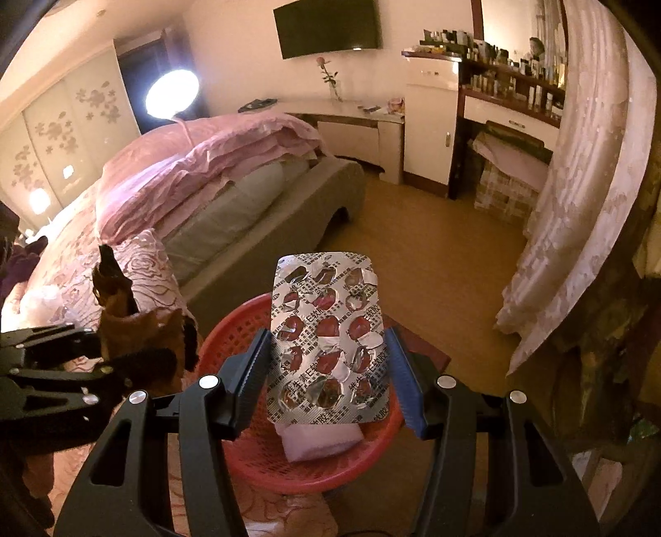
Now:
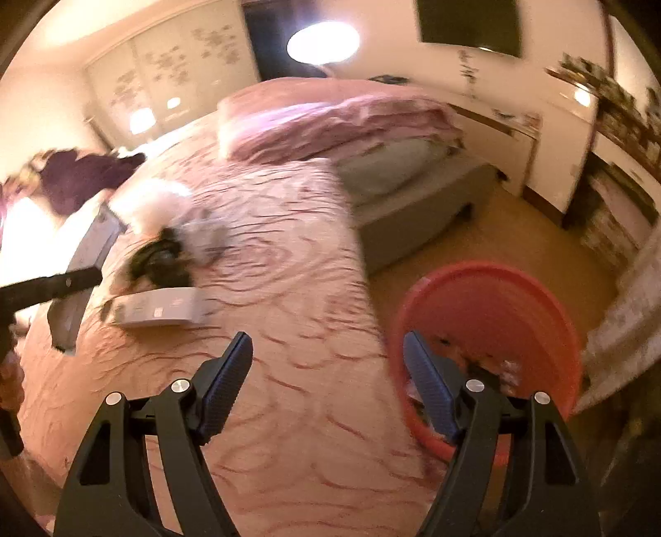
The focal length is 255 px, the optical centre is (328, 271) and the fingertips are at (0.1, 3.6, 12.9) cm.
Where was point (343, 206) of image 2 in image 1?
[152, 277]
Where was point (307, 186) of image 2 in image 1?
[127, 266]
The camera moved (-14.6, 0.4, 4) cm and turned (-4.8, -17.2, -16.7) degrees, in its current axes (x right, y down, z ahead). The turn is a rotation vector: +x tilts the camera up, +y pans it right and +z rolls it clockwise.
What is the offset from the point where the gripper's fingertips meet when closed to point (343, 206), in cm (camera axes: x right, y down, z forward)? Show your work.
Same point in image 1: (152, 277)
Lens distortion: too large to triangulate
Estimated depth ~ 29.2 cm
Right of the camera ~ 1.9 cm
Down from the camera ~ -7.7 cm
Offset = (right, down, depth) - fingertips = (1.9, -7.7, 29.2) - (0.1, 3.6, 12.9) = (1.8, -11.3, 16.3) cm
Would closing now pinch that exact spot? no
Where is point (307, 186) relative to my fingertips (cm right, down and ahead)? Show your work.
Same point in image 1: (127, 266)
Lens distortion: too large to triangulate
Estimated depth ~ 29.7 cm
Right of the camera ~ -2.5 cm
Down from the camera ~ -10.4 cm
Offset = (right, down, depth) - fingertips = (-2.5, -10.4, 29.7) - (0.1, 3.6, 12.9) = (-2.6, -14.0, 16.8) cm
Would closing now pinch that exact spot? no
